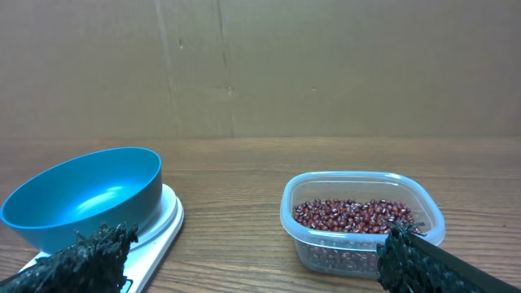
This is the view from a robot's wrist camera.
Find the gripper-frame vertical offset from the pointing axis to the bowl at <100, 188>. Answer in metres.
0.15 m down

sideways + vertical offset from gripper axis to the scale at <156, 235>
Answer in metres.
0.13 m to the left and 0.17 m down

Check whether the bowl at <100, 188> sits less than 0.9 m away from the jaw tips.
yes

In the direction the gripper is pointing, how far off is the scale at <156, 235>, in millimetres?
approximately 178 mm

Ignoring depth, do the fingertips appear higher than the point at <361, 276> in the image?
yes

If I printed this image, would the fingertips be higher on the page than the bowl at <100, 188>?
no

